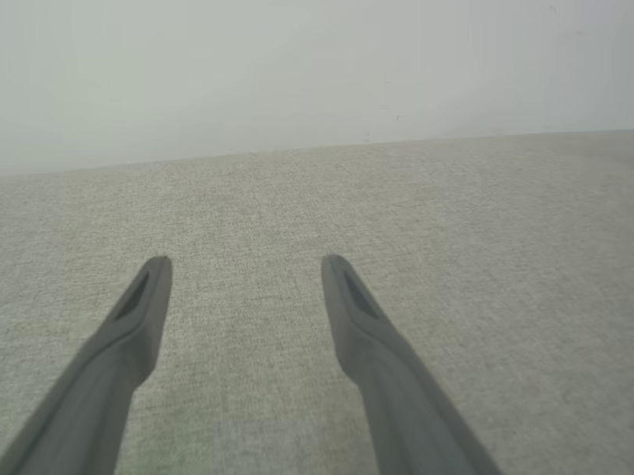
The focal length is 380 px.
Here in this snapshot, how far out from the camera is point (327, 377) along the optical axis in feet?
0.455

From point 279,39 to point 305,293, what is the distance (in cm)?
36.1

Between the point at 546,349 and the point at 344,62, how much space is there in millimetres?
404

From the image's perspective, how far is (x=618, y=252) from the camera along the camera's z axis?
218 millimetres

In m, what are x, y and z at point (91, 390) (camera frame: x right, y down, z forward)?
(-0.040, 0.027, 0.062)

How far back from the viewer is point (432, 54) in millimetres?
494

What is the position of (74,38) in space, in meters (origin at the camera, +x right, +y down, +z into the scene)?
(-0.254, -0.213, 0.362)

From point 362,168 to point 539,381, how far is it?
0.189 meters

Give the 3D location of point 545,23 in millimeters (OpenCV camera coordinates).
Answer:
(291, -275, 516)

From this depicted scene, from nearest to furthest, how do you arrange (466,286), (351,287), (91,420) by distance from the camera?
(91,420) < (351,287) < (466,286)

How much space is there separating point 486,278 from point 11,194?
30.8cm

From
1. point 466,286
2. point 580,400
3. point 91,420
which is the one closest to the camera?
point 91,420

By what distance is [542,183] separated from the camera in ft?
0.933

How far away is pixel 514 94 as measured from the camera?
22.16 inches

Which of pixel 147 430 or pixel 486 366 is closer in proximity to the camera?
pixel 147 430

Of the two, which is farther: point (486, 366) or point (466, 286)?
point (466, 286)

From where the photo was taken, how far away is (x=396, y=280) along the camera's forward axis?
7.22 inches

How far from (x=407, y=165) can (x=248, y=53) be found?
0.808 feet

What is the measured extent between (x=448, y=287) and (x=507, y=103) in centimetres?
48.5

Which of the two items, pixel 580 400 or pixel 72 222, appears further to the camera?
pixel 72 222

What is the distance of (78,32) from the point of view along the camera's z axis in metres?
0.361

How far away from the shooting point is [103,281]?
167 millimetres

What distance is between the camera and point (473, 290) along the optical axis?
0.183 metres
